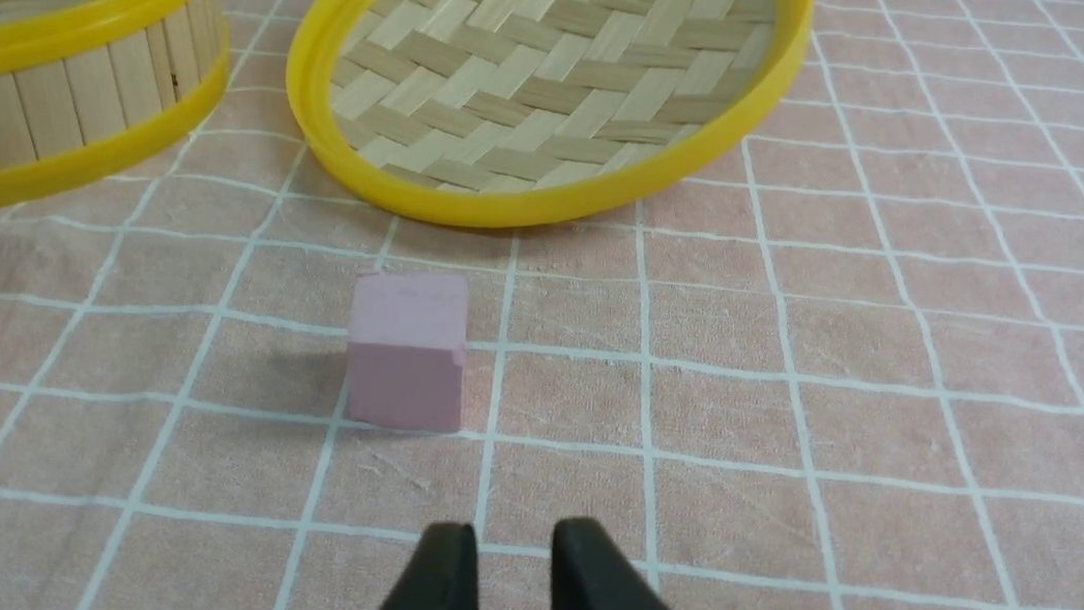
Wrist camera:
The true width of the small pink cube is 3.4 cm.
The picture puts the small pink cube at a depth of 27.8 cm.
